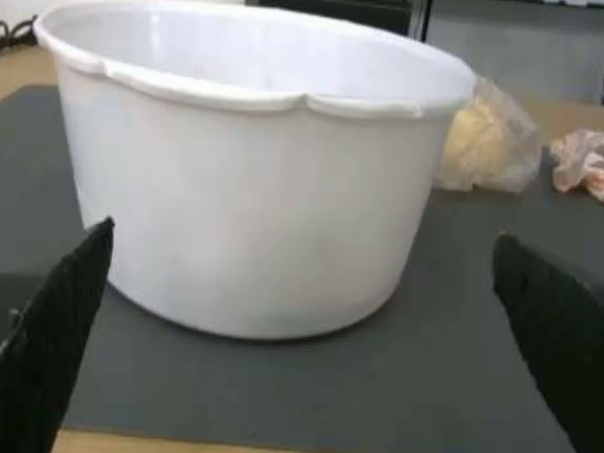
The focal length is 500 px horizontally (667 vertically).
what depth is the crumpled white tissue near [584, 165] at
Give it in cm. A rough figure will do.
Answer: Its depth is about 46 cm.
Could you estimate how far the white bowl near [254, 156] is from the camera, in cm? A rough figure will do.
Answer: The camera is 19 cm from the white bowl near [254, 156].
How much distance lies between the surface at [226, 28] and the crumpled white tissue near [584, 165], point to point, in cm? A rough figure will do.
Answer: About 33 cm.
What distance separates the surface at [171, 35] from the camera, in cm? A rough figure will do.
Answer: The surface at [171, 35] sits about 35 cm away.
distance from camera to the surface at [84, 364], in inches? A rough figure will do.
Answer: It's 8 in away.
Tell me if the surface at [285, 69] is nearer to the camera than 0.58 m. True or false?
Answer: True
